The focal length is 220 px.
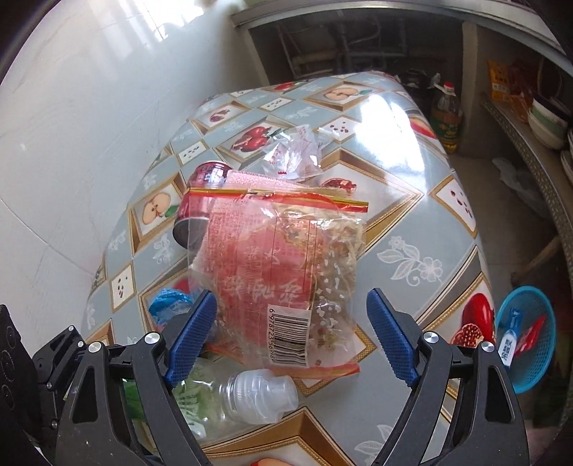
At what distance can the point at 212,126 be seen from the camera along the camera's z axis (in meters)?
0.44

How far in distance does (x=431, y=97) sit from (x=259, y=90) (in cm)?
78.4

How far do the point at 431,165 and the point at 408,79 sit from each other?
0.94 m

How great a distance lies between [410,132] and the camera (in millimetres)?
256

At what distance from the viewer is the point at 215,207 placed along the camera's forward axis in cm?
15.6

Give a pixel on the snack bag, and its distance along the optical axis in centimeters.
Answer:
(272, 258), 13.1 centimeters

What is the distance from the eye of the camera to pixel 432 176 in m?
0.21

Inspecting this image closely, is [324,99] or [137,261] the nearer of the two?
[137,261]

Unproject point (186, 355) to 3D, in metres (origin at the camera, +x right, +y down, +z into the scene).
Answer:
(-0.043, 0.048, 0.072)

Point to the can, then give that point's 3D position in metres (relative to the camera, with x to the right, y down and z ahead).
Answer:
[200, 200], at (-0.072, -0.027, 0.161)

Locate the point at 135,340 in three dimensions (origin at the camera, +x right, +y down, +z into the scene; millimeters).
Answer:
(-197, 131, 201)

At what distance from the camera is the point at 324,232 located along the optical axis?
5.46 inches

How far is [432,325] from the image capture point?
134 mm

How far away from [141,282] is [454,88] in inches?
45.77

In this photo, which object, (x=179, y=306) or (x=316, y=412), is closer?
(x=316, y=412)

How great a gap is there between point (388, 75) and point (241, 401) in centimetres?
64.2

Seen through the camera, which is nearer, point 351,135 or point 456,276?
point 456,276

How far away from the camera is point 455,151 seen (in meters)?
0.78

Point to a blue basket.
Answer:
[526, 340]

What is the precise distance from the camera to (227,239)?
14.3 cm
